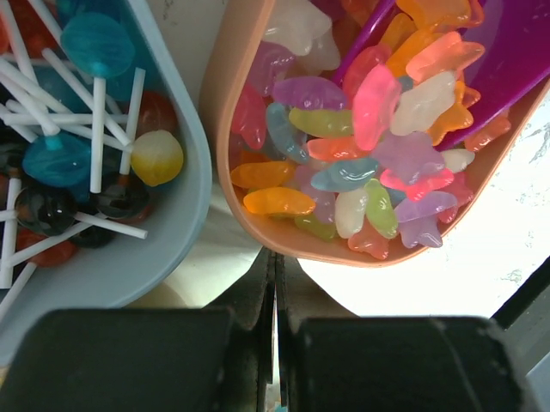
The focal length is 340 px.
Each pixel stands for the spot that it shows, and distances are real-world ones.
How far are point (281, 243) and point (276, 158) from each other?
0.03 m

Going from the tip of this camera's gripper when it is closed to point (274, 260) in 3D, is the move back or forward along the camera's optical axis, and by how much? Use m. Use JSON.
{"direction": "back", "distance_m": 0.032}

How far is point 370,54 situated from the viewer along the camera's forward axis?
0.09 m

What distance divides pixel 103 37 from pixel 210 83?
0.03 meters

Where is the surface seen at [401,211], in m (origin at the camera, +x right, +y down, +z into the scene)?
(0.040, 0.001, 0.110)

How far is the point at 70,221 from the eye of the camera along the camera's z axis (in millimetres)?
94

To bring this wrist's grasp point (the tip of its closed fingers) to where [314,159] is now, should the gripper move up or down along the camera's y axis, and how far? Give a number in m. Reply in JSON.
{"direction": "up", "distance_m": 0.033}

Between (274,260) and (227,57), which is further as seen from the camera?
(274,260)

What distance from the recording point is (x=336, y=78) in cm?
9.8

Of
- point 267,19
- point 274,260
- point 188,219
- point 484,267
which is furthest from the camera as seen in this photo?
point 484,267

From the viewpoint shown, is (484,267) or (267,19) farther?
(484,267)

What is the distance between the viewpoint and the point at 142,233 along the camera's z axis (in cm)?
9.8

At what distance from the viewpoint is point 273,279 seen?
10.1 cm

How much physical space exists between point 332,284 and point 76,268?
12.4cm

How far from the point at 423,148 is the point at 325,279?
10.2 cm

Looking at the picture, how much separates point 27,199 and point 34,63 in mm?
35

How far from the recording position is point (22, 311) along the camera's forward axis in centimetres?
9.8

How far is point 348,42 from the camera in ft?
0.33

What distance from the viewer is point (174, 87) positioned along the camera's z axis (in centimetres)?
7.3

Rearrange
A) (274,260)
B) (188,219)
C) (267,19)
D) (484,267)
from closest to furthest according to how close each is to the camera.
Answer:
(267,19), (188,219), (274,260), (484,267)

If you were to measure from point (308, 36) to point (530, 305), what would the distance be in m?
0.33

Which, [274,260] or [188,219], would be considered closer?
[188,219]

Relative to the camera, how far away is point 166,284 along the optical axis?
0.14 m

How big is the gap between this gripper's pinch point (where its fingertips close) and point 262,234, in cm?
5.4

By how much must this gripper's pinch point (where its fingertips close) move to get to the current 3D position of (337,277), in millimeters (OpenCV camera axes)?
(33, 20, 35)

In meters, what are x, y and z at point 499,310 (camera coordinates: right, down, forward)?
(0.191, 0.090, 0.290)

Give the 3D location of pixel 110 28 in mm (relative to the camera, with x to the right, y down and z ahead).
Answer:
(-39, -41, 77)
